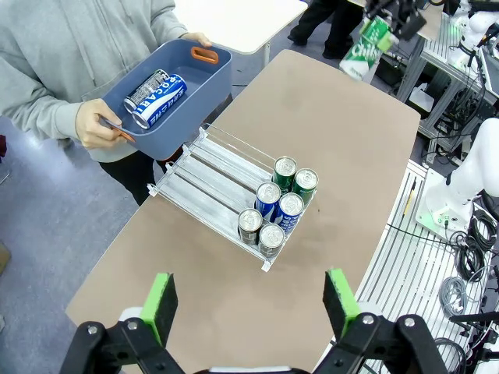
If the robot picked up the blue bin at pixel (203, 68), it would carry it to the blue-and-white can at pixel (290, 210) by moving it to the right in the frame.
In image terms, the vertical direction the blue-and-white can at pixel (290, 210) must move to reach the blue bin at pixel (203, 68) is up.
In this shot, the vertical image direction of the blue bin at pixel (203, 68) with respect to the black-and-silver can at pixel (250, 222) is up.
